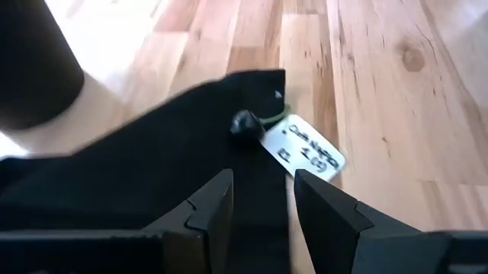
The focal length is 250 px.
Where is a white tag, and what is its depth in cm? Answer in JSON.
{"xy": [295, 144], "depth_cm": 16.7}
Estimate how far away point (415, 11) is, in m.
0.234
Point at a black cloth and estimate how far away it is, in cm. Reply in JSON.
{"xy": [109, 187], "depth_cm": 14.7}
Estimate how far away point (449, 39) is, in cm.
21.3
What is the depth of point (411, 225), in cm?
14.1
